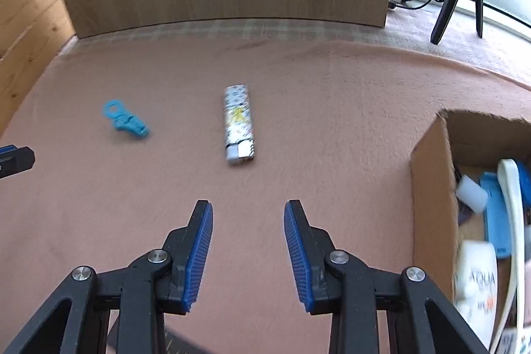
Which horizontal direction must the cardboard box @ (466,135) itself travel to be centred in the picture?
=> Left
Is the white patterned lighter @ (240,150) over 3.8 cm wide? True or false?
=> False
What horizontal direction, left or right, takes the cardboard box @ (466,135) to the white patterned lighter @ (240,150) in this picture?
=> Left
